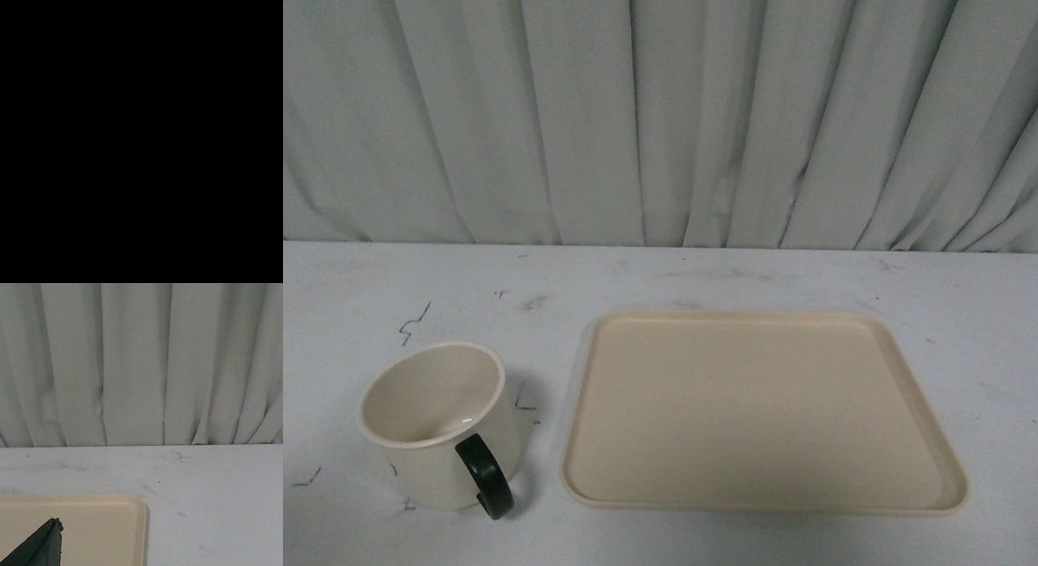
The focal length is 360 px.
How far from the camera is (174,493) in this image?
0.515m

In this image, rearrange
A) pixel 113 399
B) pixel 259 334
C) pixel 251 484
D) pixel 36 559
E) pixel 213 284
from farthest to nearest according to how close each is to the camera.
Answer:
pixel 113 399 > pixel 251 484 > pixel 259 334 > pixel 213 284 > pixel 36 559

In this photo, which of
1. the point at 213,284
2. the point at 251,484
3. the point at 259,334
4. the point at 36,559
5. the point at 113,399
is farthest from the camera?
the point at 113,399

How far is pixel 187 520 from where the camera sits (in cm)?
46.4

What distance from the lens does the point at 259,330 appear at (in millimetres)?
487

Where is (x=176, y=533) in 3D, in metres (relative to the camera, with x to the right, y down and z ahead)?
(0.044, 0.136, 0.445)

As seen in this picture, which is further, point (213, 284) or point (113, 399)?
point (113, 399)

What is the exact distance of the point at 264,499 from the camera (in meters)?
0.494

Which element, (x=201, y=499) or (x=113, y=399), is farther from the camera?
(x=113, y=399)

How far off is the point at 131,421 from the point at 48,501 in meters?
0.183

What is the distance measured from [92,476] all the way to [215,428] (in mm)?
217

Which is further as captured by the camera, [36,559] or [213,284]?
[213,284]

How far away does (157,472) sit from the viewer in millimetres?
562

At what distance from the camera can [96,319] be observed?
1.627 feet

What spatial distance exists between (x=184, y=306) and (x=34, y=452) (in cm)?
35.1

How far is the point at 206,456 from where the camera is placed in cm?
59.5

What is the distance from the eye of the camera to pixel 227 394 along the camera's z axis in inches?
21.96

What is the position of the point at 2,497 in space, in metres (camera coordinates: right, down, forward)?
(-0.192, 0.101, 0.510)

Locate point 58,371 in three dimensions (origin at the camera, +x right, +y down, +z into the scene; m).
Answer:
(-0.119, -0.076, 0.536)

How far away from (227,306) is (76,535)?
35.5 cm

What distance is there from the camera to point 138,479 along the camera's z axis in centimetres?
54.8

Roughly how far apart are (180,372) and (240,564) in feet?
0.897

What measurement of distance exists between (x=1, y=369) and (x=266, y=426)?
422 mm
